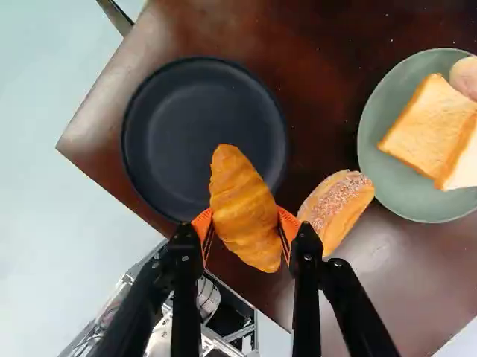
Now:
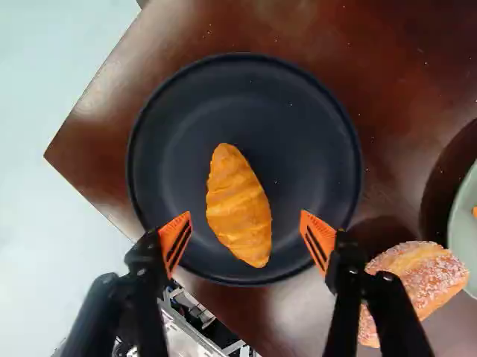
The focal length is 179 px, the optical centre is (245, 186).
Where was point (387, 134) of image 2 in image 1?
[302, 100]
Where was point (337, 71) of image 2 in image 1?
[260, 62]
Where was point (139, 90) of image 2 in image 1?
[127, 89]
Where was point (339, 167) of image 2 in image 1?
[272, 125]
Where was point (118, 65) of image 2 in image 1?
[112, 73]
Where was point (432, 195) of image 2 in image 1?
[343, 139]
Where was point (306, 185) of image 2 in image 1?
[253, 142]
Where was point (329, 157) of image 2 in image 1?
[264, 119]
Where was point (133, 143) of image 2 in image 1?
[125, 125]
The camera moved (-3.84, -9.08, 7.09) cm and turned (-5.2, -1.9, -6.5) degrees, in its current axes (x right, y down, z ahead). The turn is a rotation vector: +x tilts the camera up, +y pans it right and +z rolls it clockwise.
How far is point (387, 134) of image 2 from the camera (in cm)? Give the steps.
Same point in image 1: (302, 100)
Lens distortion: small
Without the rotation = (302, 100) rotated by (5.2, 1.9, 6.5) degrees = (323, 86)
Parallax in x = 323 − 387 = -64 px
Pixels from centre = 323 − 245 = 78 px
Depth = (focal length × move right − pixels from centre × move ahead) / parallax = (179 × (-3.84) − 78 × 7.09) / (-64) = (-687.36 − 553.02) / (-64) = -1240.38 / (-64) = 19.4 cm
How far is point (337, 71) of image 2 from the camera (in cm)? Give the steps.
Same point in image 1: (260, 62)
Lens distortion: small
Without the rotation = (260, 62) rotated by (5.2, 1.9, 6.5) degrees = (283, 39)
Parallax in x = 283 − 337 = -54 px
Pixels from centre = 283 − 245 = 38 px
Depth = (focal length × move right − pixels from centre × move ahead) / parallax = (179 × (-3.84) − 38 × 7.09) / (-54) = (-687.36 − 269.42) / (-54) = -956.78 / (-54) = 17.7 cm
